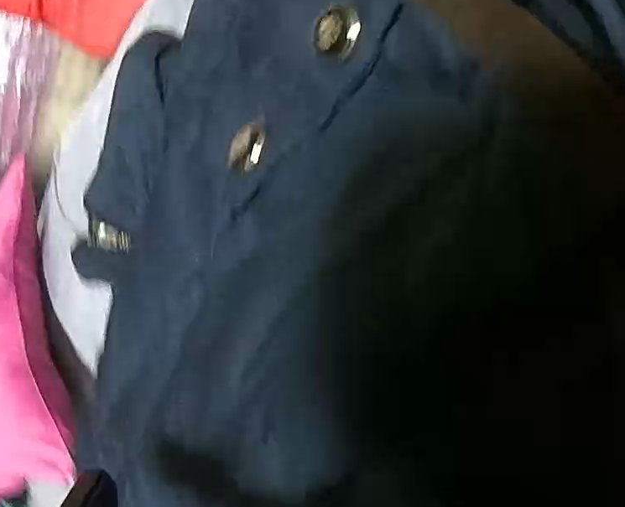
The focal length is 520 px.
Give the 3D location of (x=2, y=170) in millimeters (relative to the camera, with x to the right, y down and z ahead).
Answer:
(-609, -189, 892)

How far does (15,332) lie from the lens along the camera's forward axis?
494mm

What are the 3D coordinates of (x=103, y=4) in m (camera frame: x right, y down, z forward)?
(-0.250, -0.326, 0.562)

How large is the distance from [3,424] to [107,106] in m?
0.36

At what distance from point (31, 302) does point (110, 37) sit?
13.69 inches

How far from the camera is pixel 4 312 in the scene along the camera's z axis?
496mm

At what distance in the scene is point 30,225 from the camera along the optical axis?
1.865 feet

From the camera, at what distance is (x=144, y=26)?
1.510ft

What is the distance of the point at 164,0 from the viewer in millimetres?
422

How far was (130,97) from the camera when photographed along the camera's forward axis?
294mm

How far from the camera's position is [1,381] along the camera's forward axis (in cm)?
47.2

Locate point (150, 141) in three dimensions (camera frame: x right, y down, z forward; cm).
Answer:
(-9.0, -6.6, 28.0)

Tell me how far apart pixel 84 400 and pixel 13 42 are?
62.9 centimetres

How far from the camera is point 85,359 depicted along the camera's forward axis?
54.9cm

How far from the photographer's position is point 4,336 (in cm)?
48.7
